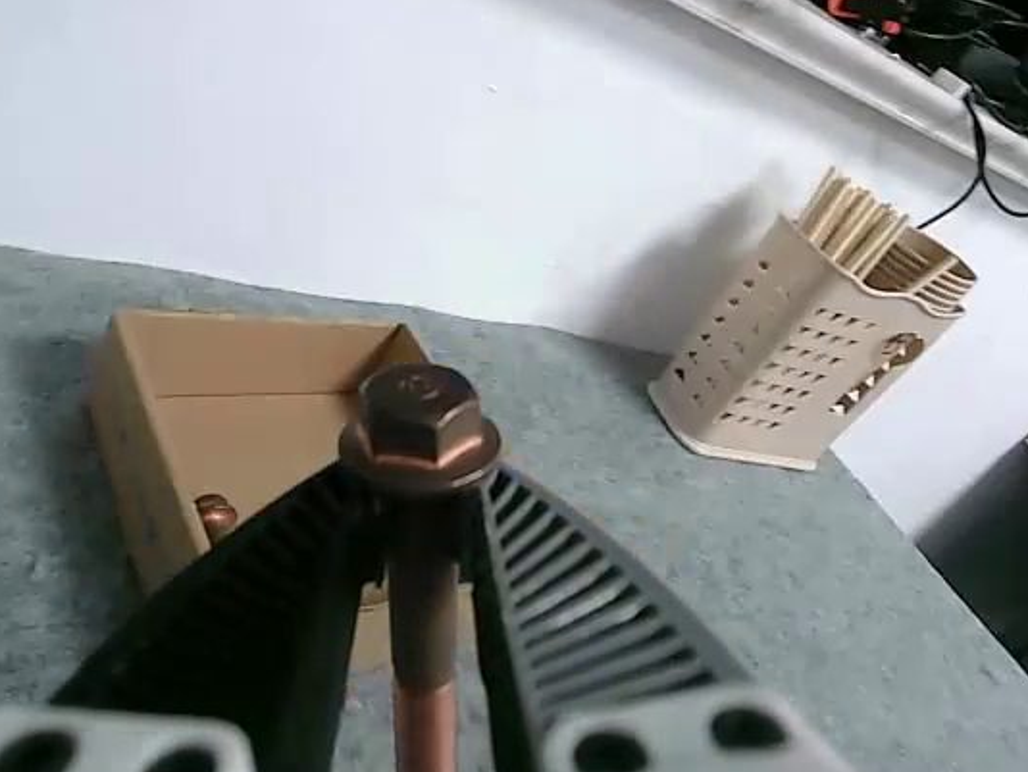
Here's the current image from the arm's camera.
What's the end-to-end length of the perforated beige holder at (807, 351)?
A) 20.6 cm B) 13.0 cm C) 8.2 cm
A
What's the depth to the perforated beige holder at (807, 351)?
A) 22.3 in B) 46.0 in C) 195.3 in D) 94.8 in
A
